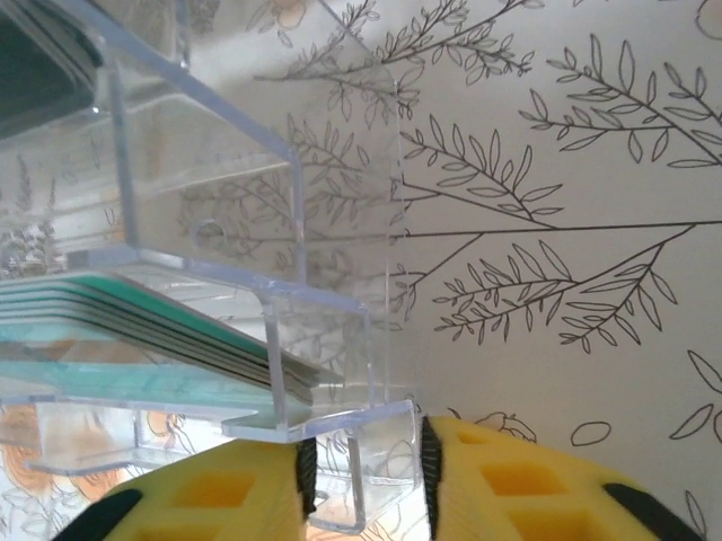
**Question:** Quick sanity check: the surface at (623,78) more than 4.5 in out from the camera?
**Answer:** No.

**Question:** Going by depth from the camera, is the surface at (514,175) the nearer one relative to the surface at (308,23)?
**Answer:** Yes.

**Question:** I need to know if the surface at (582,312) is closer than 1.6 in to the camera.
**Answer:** No.

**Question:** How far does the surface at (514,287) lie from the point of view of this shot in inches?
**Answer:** Around 3.8 in.

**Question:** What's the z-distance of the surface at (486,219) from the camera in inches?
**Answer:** Around 4.0 in.

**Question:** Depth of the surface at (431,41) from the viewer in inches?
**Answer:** Around 4.2 in.

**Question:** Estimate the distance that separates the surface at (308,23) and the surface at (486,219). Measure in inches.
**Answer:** Around 2.9 in.

